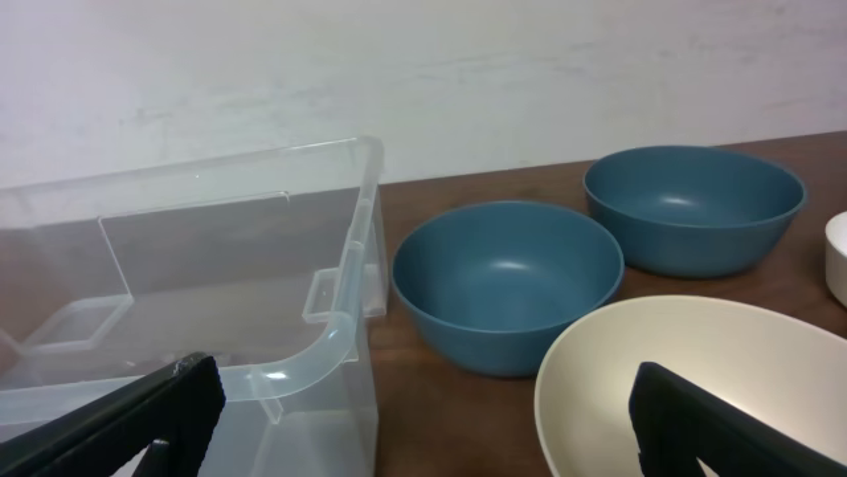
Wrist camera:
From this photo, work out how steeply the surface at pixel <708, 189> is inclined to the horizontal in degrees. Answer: 68
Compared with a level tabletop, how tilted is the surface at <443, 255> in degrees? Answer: 72
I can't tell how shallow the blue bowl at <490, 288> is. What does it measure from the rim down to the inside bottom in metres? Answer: 0.062
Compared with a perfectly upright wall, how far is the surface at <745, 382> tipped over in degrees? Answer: 23
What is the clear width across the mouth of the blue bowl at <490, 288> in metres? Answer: 0.157
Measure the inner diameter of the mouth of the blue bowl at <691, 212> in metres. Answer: 0.156
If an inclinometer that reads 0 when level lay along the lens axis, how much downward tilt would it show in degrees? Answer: 31
